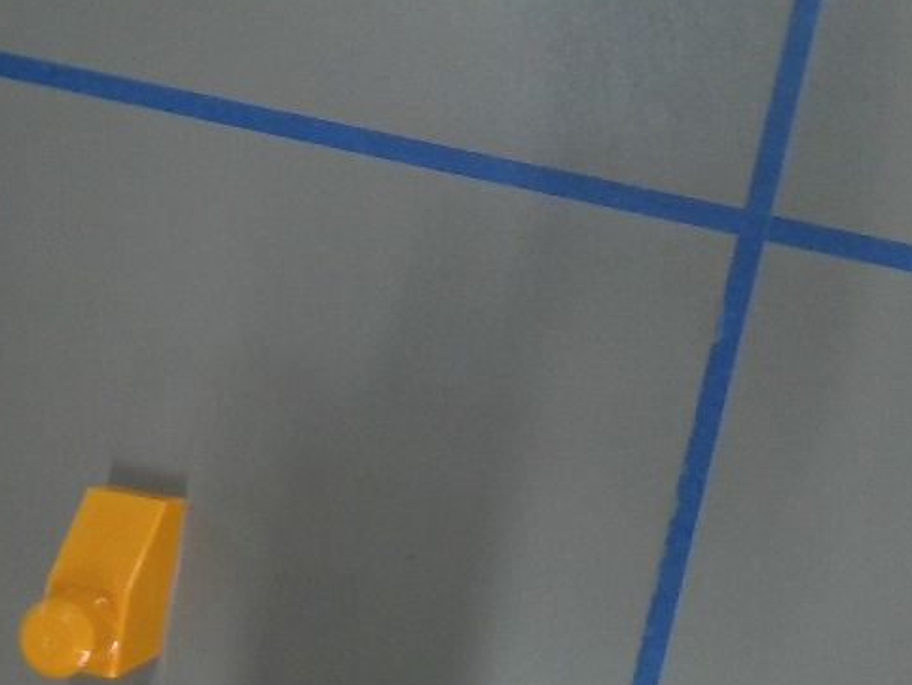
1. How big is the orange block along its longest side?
0.067 meters
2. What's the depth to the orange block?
0.304 meters
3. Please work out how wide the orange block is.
0.045 meters
